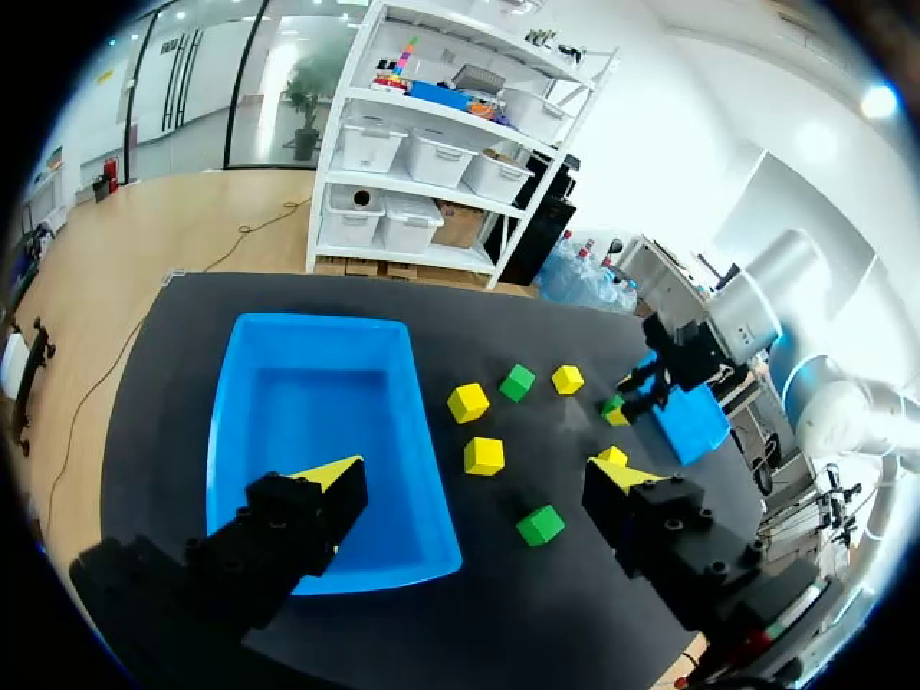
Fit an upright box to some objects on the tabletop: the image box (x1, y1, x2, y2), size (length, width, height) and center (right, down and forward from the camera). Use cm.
yellow cube: [464, 437, 505, 476], [3.4, 3.1, 2.8], [2.1, 11.4, 28.8] cm
yellow cube: [447, 382, 489, 424], [3.5, 3.3, 2.8], [0.7, 6.7, 32.6] cm

